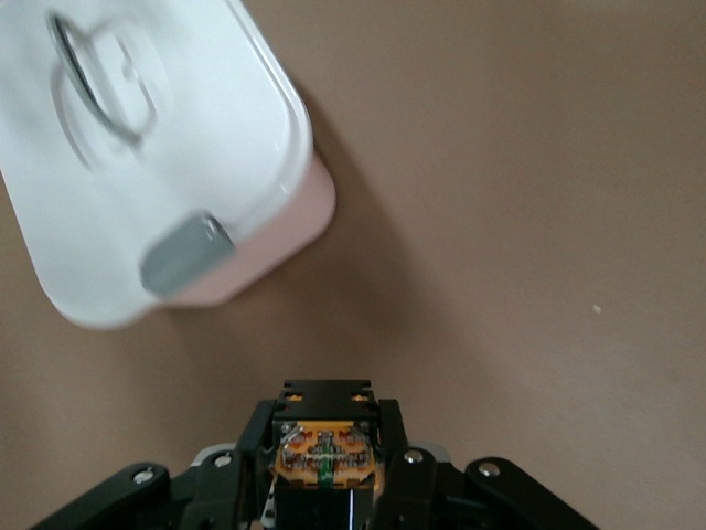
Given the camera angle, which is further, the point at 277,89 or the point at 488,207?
the point at 488,207

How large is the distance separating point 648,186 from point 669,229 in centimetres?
3.9

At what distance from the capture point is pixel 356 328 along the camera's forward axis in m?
0.397

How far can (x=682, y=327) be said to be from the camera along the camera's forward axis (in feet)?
1.062

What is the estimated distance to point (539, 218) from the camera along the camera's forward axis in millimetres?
367

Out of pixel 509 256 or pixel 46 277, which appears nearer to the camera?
pixel 46 277

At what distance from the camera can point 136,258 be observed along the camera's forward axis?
292 millimetres

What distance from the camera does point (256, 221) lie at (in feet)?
0.907

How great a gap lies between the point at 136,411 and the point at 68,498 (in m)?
0.122

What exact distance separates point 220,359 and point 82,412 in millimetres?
184

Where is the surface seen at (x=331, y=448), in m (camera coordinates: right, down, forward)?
(-0.008, 0.058, 0.135)

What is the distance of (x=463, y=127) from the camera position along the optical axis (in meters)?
0.399

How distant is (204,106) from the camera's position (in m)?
0.297

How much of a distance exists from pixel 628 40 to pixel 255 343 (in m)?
0.439

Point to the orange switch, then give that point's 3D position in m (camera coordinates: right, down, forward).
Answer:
(328, 455), at (-0.009, 0.060, 0.135)

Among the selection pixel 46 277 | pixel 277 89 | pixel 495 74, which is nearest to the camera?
pixel 277 89

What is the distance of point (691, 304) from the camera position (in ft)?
1.065

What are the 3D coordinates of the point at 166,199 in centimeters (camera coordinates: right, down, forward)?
(-13.0, -4.6, 29.2)
